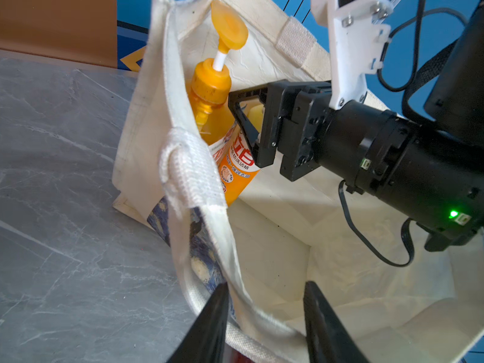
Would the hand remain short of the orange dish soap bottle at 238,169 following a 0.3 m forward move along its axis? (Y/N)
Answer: N
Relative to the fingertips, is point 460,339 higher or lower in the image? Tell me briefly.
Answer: Point 460,339 is lower in the image.
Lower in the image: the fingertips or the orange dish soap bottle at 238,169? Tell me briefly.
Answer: In the image, the fingertips appear lower than the orange dish soap bottle at 238,169.
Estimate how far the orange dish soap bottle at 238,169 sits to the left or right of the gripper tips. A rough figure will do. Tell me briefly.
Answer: 0.04 m left or so.
